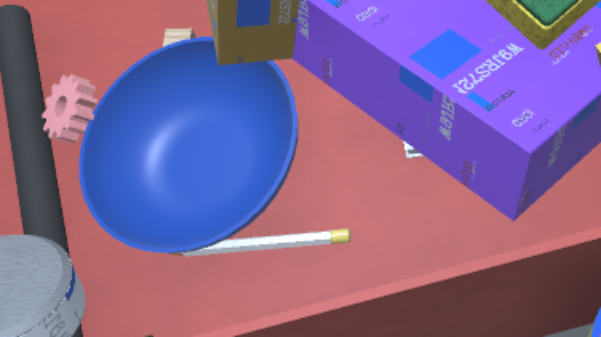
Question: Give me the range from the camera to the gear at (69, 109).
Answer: 58.1 cm

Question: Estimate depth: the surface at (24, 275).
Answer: 50.5 cm

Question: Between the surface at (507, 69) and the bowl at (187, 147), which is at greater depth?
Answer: The bowl at (187, 147)

